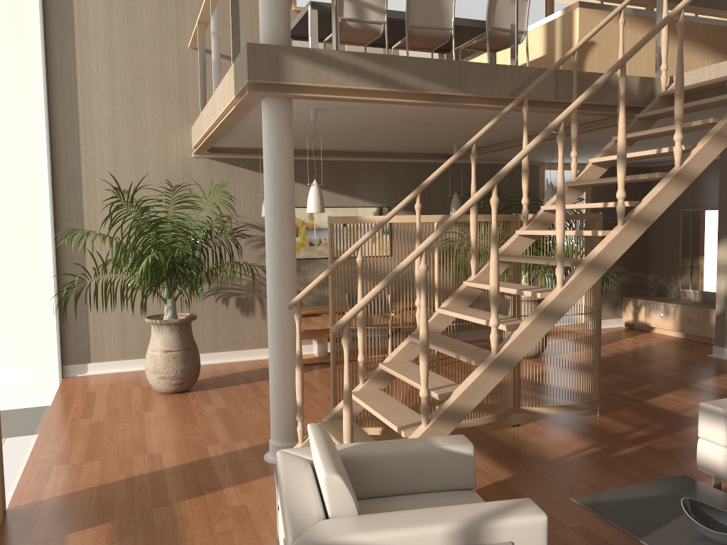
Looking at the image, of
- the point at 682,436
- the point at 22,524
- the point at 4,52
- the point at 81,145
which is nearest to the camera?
the point at 22,524

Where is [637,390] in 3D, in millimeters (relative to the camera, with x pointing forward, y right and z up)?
(5858, 2553, -1100)

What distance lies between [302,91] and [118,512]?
2731mm

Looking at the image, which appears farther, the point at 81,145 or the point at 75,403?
the point at 81,145

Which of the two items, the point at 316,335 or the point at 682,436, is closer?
the point at 682,436

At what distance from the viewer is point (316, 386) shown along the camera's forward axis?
6199 millimetres

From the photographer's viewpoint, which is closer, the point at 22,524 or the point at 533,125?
the point at 22,524

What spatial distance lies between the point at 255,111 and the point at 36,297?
94.0 inches

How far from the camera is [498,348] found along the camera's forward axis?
3.42 metres

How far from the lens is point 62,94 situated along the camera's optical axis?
6.60 meters

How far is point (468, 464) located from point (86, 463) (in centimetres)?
276

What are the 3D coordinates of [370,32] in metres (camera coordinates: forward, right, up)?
(5.12, 0.06, 1.95)

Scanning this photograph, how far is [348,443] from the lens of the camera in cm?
309

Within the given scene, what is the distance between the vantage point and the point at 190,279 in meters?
6.11

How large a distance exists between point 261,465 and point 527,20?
4191 mm

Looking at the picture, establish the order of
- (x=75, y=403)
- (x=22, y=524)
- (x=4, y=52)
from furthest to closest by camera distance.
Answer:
(x=75, y=403) > (x=4, y=52) > (x=22, y=524)

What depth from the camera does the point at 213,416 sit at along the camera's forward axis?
5.28 m

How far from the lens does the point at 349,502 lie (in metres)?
2.20

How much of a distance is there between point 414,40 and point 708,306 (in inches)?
214

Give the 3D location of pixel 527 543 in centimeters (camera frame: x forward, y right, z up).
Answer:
(215, 56, -92)

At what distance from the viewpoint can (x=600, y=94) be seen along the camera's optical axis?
4.78 meters

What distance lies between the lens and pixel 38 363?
203 inches

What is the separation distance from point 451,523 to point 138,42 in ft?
21.0
